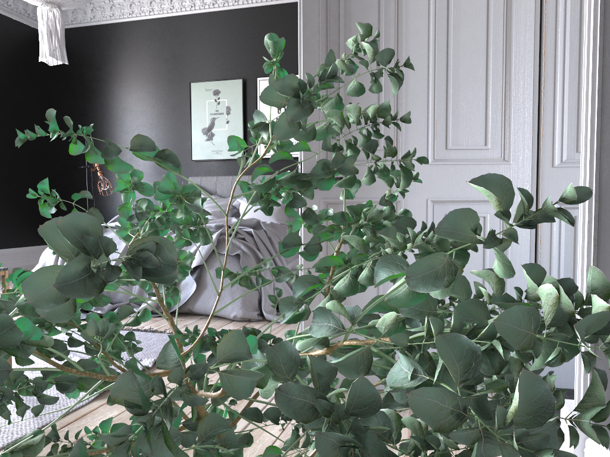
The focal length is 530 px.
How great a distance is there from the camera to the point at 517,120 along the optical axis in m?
2.40

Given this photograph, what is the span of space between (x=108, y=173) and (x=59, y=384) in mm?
7569

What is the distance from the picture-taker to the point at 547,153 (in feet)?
7.96

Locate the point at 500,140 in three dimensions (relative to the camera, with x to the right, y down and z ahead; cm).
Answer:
(90, -46, 243)

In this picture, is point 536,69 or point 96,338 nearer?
point 96,338

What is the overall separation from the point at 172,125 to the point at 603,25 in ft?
22.1

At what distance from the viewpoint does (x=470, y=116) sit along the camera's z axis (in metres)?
2.43

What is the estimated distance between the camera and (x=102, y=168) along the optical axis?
7.76 m

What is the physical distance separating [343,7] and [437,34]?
45 cm

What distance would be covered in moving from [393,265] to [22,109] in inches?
326

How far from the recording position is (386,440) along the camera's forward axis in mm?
412

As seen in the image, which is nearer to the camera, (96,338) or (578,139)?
(96,338)

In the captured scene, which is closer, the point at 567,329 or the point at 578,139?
the point at 567,329

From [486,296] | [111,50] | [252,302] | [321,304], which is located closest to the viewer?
[486,296]

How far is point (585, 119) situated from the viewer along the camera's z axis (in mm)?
1298

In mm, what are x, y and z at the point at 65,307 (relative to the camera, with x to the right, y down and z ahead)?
(-161, 47, 356)

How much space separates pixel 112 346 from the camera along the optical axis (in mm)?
931

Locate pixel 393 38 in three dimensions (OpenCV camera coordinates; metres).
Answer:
(0.40, -0.92, 2.41)

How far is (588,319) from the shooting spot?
265 millimetres

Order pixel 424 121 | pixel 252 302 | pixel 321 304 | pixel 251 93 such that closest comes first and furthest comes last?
pixel 321 304, pixel 424 121, pixel 252 302, pixel 251 93

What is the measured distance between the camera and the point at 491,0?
2.38 metres

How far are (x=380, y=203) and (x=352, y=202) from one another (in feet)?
5.29

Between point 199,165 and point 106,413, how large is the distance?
17.8 ft
